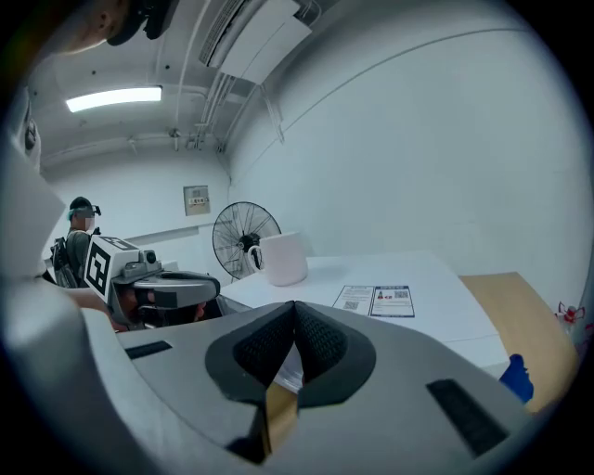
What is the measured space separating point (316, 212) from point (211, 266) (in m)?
2.380

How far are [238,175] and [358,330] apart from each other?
257.3 cm

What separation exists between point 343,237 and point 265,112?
1.728 metres

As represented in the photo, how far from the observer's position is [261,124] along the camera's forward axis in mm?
1480

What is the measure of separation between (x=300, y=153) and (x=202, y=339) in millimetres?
1340

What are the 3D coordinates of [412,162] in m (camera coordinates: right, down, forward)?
(0.624, -0.386, 0.569)

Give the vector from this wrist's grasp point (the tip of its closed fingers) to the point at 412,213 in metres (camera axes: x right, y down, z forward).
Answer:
(0.646, -0.168, 0.525)

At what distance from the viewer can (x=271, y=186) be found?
1541 millimetres

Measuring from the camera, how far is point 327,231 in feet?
3.603

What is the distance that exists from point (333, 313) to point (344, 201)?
3.102 ft

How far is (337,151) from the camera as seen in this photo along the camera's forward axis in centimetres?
88.8

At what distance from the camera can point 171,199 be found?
1972mm

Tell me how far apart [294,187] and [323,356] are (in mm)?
1307

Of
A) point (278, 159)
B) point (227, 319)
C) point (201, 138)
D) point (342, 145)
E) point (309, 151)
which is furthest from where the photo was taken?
point (201, 138)

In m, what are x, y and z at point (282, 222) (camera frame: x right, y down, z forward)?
(-0.143, -0.137, 1.505)

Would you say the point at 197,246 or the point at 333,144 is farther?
the point at 197,246

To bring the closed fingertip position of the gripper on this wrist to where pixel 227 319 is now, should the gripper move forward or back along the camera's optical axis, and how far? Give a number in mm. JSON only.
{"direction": "back", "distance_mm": 35}

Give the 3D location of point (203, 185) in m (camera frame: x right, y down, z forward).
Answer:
(-1.793, -0.970, 2.355)

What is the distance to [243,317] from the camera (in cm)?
7.7

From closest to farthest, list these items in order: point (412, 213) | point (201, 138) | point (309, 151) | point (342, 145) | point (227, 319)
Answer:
point (227, 319), point (412, 213), point (342, 145), point (309, 151), point (201, 138)

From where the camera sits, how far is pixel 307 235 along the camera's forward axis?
49.74 inches

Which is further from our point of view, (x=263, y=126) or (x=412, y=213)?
(x=263, y=126)

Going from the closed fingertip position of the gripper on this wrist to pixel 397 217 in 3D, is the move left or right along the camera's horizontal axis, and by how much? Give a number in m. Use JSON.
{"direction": "right", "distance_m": 0.592}

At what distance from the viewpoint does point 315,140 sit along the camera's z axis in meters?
1.002

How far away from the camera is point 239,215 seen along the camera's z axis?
1.278 meters

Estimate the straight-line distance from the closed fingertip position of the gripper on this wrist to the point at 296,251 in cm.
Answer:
14.8

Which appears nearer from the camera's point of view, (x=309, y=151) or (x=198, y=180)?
(x=309, y=151)
